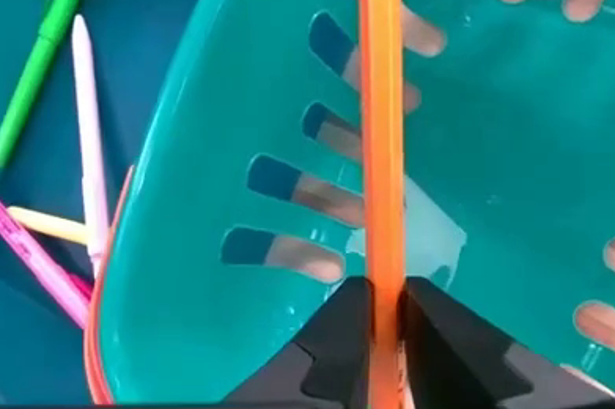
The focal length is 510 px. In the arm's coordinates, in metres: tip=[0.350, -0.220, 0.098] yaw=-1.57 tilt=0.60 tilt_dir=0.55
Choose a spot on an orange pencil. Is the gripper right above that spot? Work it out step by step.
Orange pencil: pixel (376, 114)
Going straight down, the gripper lands at: (456, 292)
Offset right in the image ≈ 0.002 m
Offset up in the image ≈ 0.034 m
Image right, in the arm's axes = (cos(yaw), sin(yaw)) = (cos(-1.57), sin(-1.57)) = (0.001, -1.000)
Image up, in the arm's axes = (-sin(yaw), cos(yaw)) = (1.000, 0.001)
Move = offset right * image right + offset up * image up = 0.002 * (0.001, -1.000) + 0.034 * (1.000, 0.001) = (0.034, -0.002) m
New position = tip + move = (0.350, -0.220) + (0.034, -0.002) = (0.384, -0.222) m
Distance to move = sqrt(0.034^2 + (-0.002)^2) = 0.034 m
Lined up (within 0.02 m)? 0.034 >= 0.02, so no
